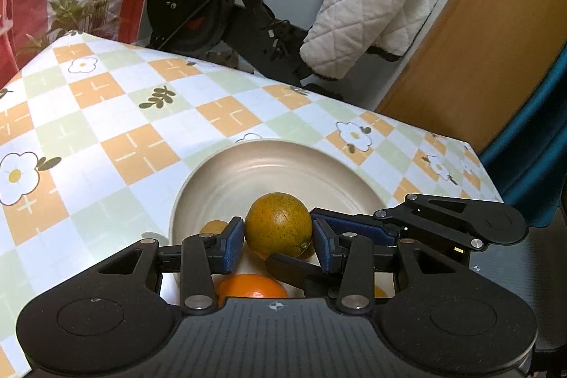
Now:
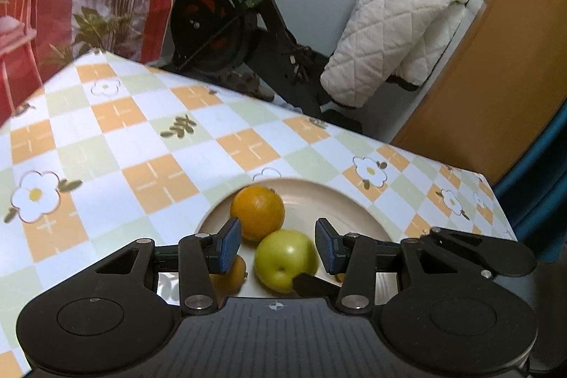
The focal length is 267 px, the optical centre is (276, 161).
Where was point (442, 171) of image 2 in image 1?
[427, 137]
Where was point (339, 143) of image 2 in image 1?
[321, 109]
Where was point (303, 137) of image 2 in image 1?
[284, 103]
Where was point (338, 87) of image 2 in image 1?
[318, 58]
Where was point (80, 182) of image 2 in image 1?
[59, 158]
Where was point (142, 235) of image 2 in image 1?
[123, 206]
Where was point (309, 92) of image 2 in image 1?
[289, 66]
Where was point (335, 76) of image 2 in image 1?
[314, 48]
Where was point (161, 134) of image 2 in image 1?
[140, 105]
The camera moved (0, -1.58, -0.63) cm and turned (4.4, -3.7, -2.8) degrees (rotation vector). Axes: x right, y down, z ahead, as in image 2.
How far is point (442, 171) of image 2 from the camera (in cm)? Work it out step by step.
Match in image 1: (427, 137)
Lens distortion: too large to triangulate
Depth ~ 44.7 cm
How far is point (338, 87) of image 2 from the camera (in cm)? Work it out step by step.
Match in image 1: (318, 58)
Lens distortion: too large to triangulate
Depth ~ 73.0 cm
